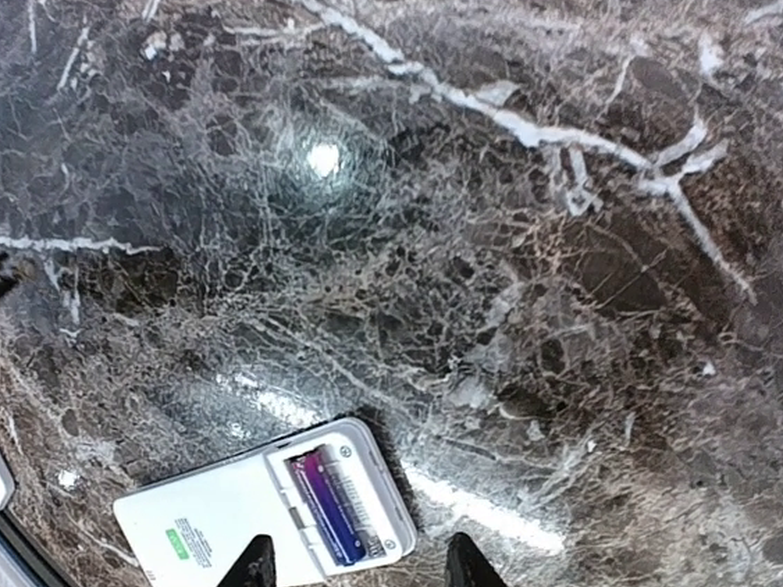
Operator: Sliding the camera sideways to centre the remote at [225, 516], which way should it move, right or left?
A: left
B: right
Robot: A
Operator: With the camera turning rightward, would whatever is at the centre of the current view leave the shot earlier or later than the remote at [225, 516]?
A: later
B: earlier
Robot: A
